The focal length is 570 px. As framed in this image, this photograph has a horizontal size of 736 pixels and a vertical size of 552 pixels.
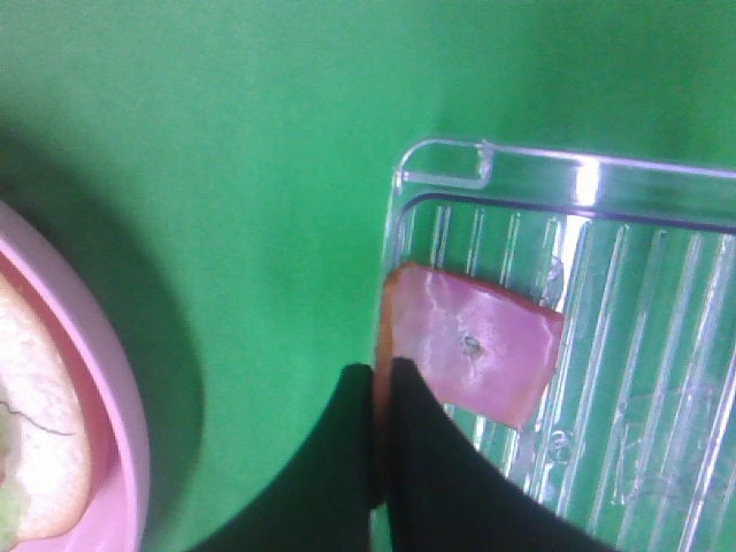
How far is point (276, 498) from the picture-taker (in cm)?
7.2

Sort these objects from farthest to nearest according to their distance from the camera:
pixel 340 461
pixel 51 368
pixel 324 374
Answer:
pixel 324 374 > pixel 51 368 > pixel 340 461

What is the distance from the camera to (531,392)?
18.3 centimetres

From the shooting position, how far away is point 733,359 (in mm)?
186

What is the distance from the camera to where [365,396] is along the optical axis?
0.334 ft

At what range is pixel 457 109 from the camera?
0.17 meters

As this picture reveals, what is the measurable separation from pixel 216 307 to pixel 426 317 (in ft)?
0.23

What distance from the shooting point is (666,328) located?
184 mm

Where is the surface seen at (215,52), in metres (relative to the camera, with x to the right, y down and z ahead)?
(-0.045, -0.060, 0.171)

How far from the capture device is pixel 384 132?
0.17 meters

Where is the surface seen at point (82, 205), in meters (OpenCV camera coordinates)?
(-0.090, -0.016, 0.184)

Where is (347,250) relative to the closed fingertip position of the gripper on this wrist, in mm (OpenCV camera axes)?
(-7, -33, 63)

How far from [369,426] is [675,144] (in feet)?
0.44

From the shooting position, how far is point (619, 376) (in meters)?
0.19

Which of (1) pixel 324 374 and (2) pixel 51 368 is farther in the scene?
(1) pixel 324 374

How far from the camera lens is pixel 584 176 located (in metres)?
0.17

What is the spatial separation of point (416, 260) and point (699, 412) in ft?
0.35

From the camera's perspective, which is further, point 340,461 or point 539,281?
point 539,281

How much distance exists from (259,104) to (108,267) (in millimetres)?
73

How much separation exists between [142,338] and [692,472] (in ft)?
0.62

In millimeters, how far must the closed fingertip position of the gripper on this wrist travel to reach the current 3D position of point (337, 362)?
73

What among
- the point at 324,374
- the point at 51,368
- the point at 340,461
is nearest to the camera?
the point at 340,461

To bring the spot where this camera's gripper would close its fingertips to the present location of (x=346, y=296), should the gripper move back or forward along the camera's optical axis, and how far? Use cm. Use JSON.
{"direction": "forward", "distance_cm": 6.7}

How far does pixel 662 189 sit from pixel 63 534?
0.22m

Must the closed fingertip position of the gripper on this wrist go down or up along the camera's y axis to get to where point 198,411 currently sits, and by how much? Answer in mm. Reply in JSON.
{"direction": "down", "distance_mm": 23}

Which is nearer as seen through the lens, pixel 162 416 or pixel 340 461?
pixel 340 461

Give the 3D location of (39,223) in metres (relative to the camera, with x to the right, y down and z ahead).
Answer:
(-0.105, -0.010, 0.186)
